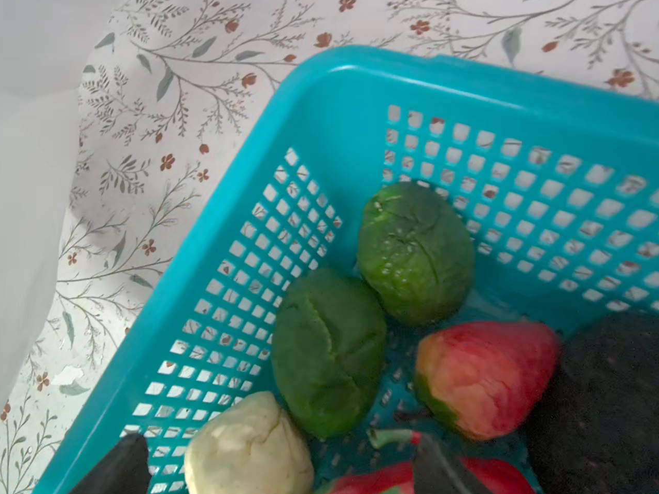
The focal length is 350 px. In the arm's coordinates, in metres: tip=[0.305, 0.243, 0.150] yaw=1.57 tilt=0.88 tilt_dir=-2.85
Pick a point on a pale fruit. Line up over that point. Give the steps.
Pale fruit: pixel (250, 471)
Going straight down, the gripper lands at: (336, 429)
Gap right in the picture ≈ -0.034 m
Gap up in the picture ≈ -0.015 m
Picture right, in the arm's axes = (cos(yaw), sin(yaw)) = (cos(1.57), sin(1.57)) = (0.001, 1.000)
Picture up, in the arm's axes = (-sin(yaw), cos(yaw)) = (-1.000, 0.001)
Move = gap right × picture right + gap up × picture up = -0.034 × (0.001, 1.000) + (-0.015) × (-1.000, 0.001) = (0.015, -0.034) m
Target = tip + move = (0.305, 0.243) + (0.015, -0.034) = (0.320, 0.209) m
Length of the move = √(0.015² + (-0.034)²) = 0.037 m
Lined up already (within 0.02 m)? 0.037 ≥ 0.02, so no
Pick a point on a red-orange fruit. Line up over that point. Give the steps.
Red-orange fruit: pixel (488, 379)
Going straight down, the gripper lands at: (336, 429)
Gap right in the picture ≈ 0.067 m
Gap up in the picture ≈ 0.019 m
Picture right, in the arm's axes = (cos(yaw), sin(yaw)) = (cos(1.57), sin(1.57)) = (0.001, 1.000)
Picture up, in the arm's axes = (-sin(yaw), cos(yaw)) = (-1.000, 0.001)
Move = gap right × picture right + gap up × picture up = 0.067 × (0.001, 1.000) + 0.019 × (-1.000, 0.001) = (-0.019, 0.067) m
Target = tip + move = (0.305, 0.243) + (-0.019, 0.067) = (0.286, 0.310) m
Length of the move = √((-0.019)² + 0.067²) = 0.070 m
Lined up already (within 0.02 m)? 0.070 ≥ 0.02, so no
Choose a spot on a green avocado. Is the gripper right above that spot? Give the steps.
Green avocado: pixel (415, 252)
Going straight down, the gripper lands at: (336, 429)
Gap right in the picture ≈ 0.046 m
Gap up in the picture ≈ 0.074 m
Picture right, in the arm's axes = (cos(yaw), sin(yaw)) = (cos(1.57), sin(1.57)) = (0.001, 1.000)
Picture up, in the arm's axes = (-sin(yaw), cos(yaw)) = (-1.000, 0.001)
Move = gap right × picture right + gap up × picture up = 0.046 × (0.001, 1.000) + 0.074 × (-1.000, 0.001) = (-0.074, 0.046) m
Target = tip + move = (0.305, 0.243) + (-0.074, 0.046) = (0.231, 0.289) m
Length of the move = √((-0.074)² + 0.046²) = 0.087 m
Lined up (within 0.02 m)? 0.087 ≥ 0.02, so no
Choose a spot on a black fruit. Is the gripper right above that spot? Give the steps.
Black fruit: pixel (628, 417)
Going straight down, the gripper lands at: (336, 429)
Gap right in the picture ≈ 0.115 m
Gap up in the picture ≈ 0.006 m
Picture right, in the arm's axes = (cos(yaw), sin(yaw)) = (cos(1.57), sin(1.57)) = (0.001, 1.000)
Picture up, in the arm's axes = (-sin(yaw), cos(yaw)) = (-1.000, 0.001)
Move = gap right × picture right + gap up × picture up = 0.115 × (0.001, 1.000) + 0.006 × (-1.000, 0.001) = (-0.006, 0.115) m
Target = tip + move = (0.305, 0.243) + (-0.006, 0.115) = (0.299, 0.358) m
Length of the move = √((-0.006)² + 0.115²) = 0.115 m
Lined up (within 0.02 m)? 0.115 ≥ 0.02, so no
